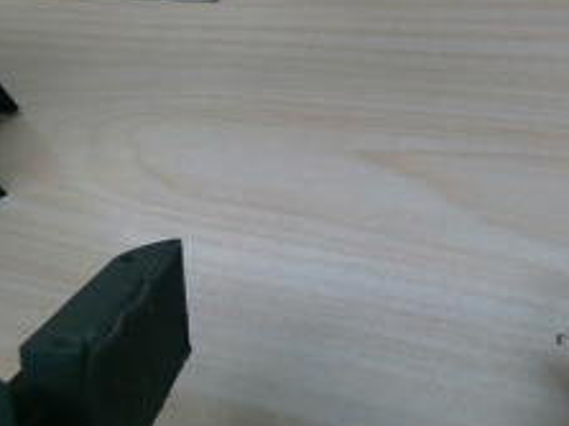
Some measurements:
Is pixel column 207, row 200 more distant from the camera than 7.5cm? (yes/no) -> yes
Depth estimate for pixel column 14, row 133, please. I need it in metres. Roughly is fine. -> around 0.18m
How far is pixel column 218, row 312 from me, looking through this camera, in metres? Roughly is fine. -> around 0.13m
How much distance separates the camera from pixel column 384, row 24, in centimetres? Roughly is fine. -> around 18cm
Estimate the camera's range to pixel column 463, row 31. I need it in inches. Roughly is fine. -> around 7in
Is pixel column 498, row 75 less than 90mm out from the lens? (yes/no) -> no
